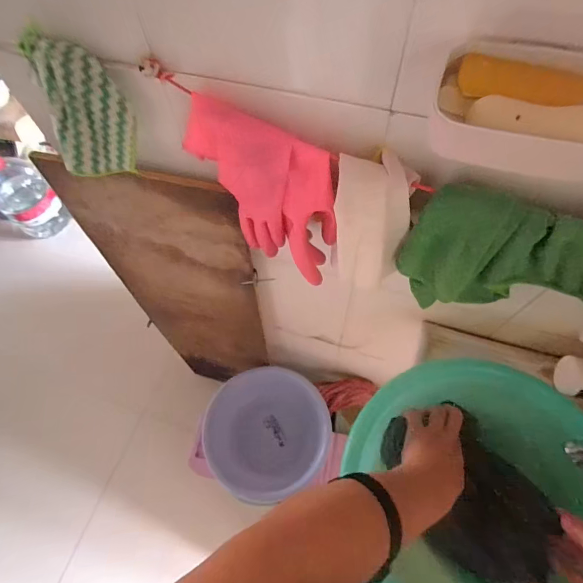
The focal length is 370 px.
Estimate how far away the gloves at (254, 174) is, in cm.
43.8
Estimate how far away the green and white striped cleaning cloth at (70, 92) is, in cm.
42.9
